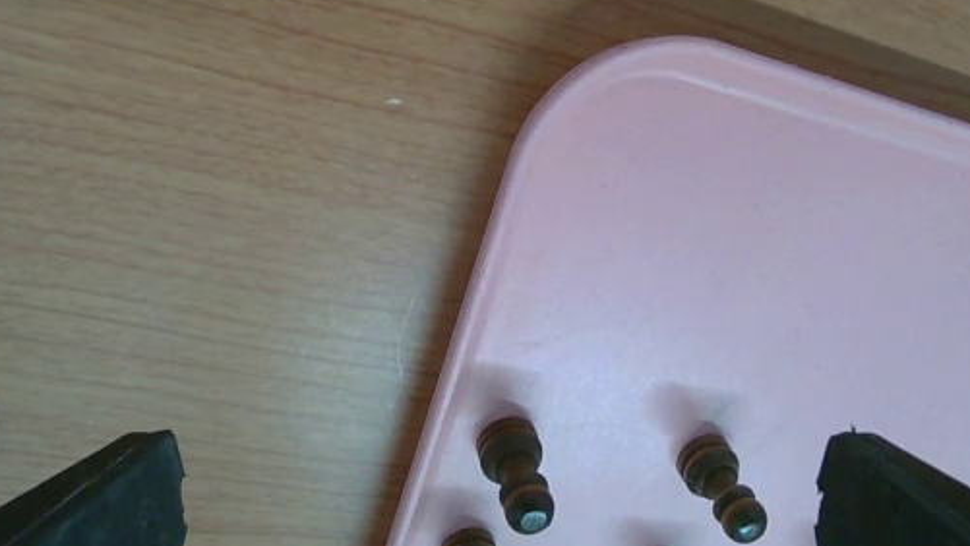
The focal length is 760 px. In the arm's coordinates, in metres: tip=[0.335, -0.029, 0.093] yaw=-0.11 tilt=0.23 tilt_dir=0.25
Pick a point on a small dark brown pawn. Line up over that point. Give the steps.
Small dark brown pawn: pixel (707, 463)
Where the gripper would land: (423, 239)
Error right in the picture ≈ 0.071 m
Error up in the picture ≈ -0.067 m
Picture right, in the arm's axes = (cos(yaw), sin(yaw)) = (cos(-0.11), sin(-0.11)) = (0.994, -0.110)
Picture up, in the arm's axes = (-sin(yaw), cos(yaw)) = (0.110, 0.994)
Move = error right × picture right + error up × picture up = 0.071 × (0.994, -0.110) + (-0.067) × (0.110, 0.994) = (0.063, -0.074) m
Goal = tip + move = (0.335, -0.029) + (0.063, -0.074) = (0.398, -0.103) m
Length of the move = √(0.063² + (-0.074)²) = 0.097 m
Lined up before moving (within 0.02 m)? 0.097 ≥ 0.02, so no
